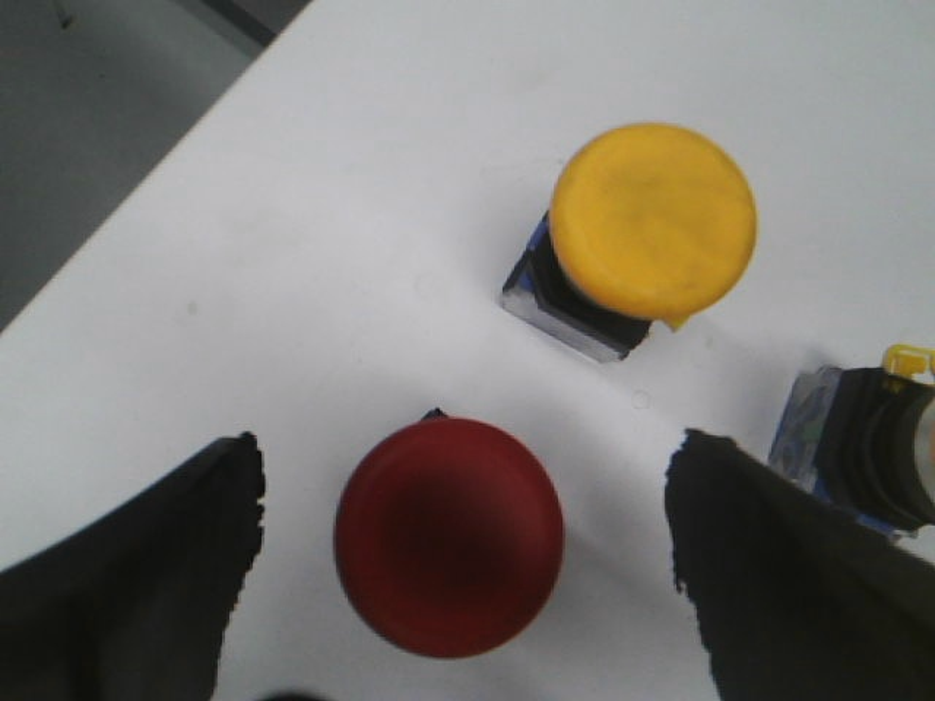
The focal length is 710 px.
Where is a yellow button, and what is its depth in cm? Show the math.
Location: (653, 211)
Edge pixels: (555, 188), (751, 253)
Apparent size = sqrt((751 - 555)^2 + (253 - 188)^2) = 206 px
Physical size ≈ 3.7 cm
Distance = focal length * physical size / apparent size = 710 * 3.7 / 206 = 12.8 cm
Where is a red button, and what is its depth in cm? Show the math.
Location: (449, 532)
Edge pixels: (449, 418), (449, 656)
Apparent size = 656 - 418 = 238 px
Physical size ≈ 3.8 cm
Distance = focal length * physical size / apparent size = 710 * 3.8 / 238 = 11.3 cm
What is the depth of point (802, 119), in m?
0.217
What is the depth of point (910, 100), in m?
0.220
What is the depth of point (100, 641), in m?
0.074
